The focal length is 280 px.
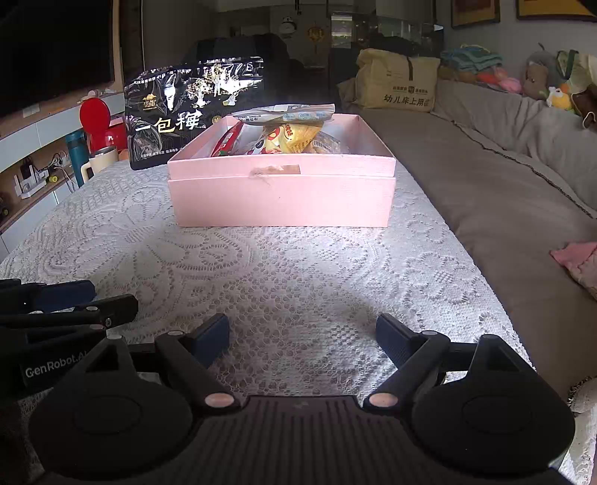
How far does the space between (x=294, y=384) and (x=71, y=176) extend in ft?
7.691

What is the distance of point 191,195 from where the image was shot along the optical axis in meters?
0.230

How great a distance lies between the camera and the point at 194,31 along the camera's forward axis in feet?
8.401

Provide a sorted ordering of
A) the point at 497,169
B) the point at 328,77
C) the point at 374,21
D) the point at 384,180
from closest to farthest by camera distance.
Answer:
1. the point at 384,180
2. the point at 497,169
3. the point at 328,77
4. the point at 374,21

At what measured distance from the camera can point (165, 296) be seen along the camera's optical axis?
0.178 meters

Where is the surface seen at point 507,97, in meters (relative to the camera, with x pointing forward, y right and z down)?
(0.879, 0.958, -0.726)

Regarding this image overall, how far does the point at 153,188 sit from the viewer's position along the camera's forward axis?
325 mm

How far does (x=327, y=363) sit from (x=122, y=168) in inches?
18.67

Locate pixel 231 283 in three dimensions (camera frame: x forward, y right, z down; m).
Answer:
(0.189, -0.049, 0.021)

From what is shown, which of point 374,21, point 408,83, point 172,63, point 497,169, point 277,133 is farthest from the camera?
point 172,63

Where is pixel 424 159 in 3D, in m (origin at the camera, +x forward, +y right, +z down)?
(0.734, 0.361, -0.279)

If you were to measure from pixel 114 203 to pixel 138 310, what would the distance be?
0.219 meters

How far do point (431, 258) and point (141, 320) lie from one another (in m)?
0.221

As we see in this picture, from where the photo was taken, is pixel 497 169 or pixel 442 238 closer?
pixel 442 238

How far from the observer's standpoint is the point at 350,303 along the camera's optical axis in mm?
173

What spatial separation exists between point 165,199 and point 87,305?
21.0cm

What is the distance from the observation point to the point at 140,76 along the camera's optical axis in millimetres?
327

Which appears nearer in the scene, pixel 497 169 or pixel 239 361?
pixel 239 361

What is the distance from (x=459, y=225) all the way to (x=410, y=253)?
309 mm

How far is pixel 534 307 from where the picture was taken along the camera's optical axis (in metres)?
0.253

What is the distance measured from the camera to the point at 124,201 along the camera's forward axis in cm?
30.0

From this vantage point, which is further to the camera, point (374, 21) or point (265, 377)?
point (374, 21)

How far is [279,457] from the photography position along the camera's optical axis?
40 mm
